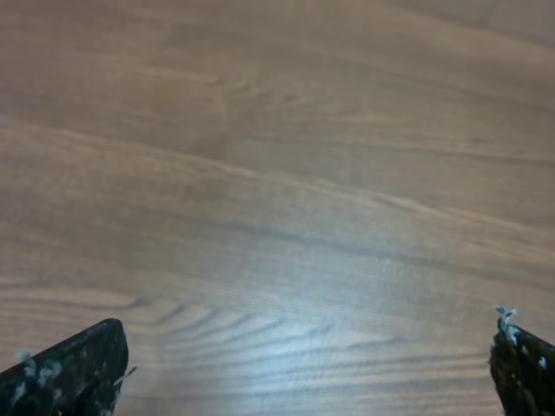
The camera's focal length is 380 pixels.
**Estimate the real-world distance between point column 363, row 112 and point column 190, row 58. Give it in centimeters. No need to be exact.**
24 cm

**Next, the distance between point column 126, row 134 and point column 204, row 139. Give it in centimeters. No need to be exact.**
8 cm

**camera distance: point column 190, row 58 less than point column 429, row 242?**
no

